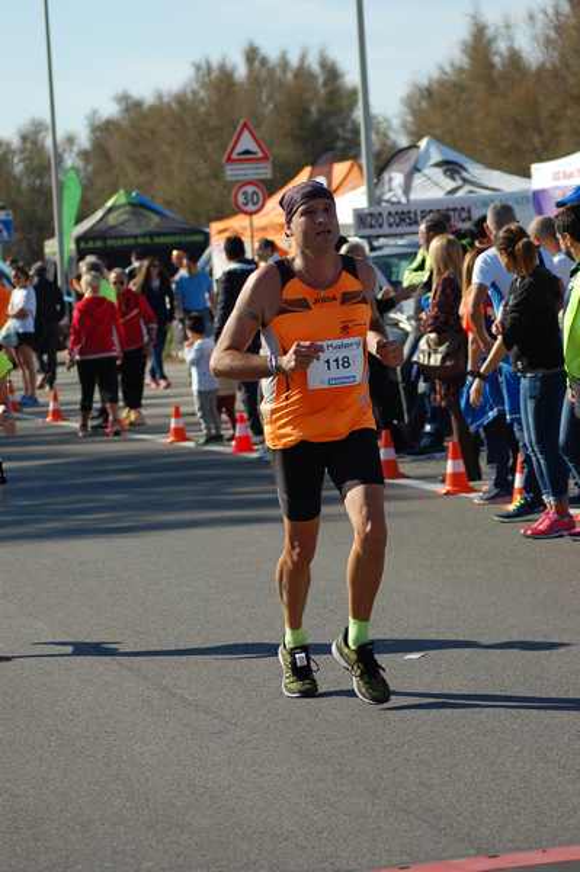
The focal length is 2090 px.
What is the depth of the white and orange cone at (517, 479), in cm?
1315.6
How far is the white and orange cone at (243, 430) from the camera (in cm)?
1885.9
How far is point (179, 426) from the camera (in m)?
20.67
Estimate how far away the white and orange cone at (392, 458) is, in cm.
1589.8
